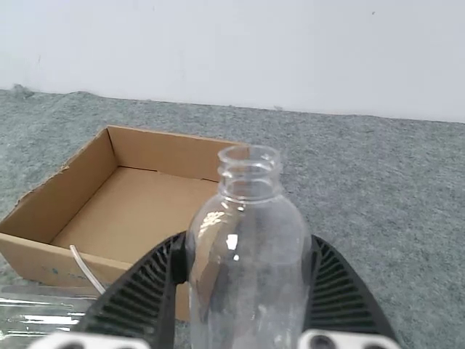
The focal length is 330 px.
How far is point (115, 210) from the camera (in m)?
0.32
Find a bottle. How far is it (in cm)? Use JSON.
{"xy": [248, 243], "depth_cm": 11.0}
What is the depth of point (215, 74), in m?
0.45
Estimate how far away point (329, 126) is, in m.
0.43
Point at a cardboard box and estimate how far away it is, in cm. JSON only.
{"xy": [133, 188], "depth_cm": 33.8}
